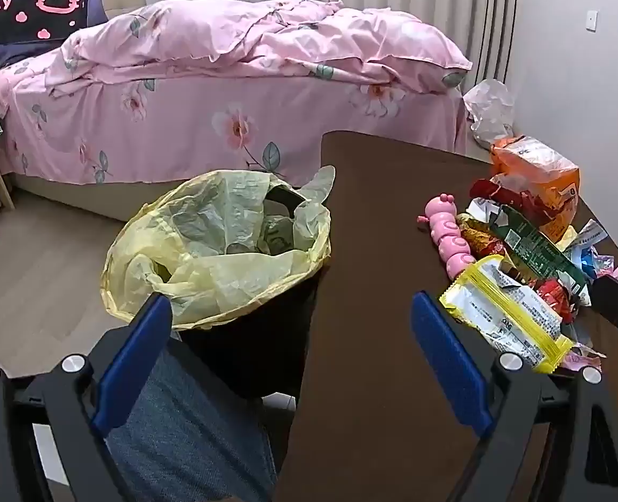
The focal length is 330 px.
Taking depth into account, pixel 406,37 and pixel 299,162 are 13.9 inches apart.
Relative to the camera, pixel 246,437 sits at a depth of 10.2 inches.
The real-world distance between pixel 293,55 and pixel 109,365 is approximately 25.9 inches.
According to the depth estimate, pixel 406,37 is 19.4 inches from the camera.
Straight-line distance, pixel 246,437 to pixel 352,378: 4.8 inches.
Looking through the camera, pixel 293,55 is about 22.6 inches away.
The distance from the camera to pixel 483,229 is 12.5 inches.
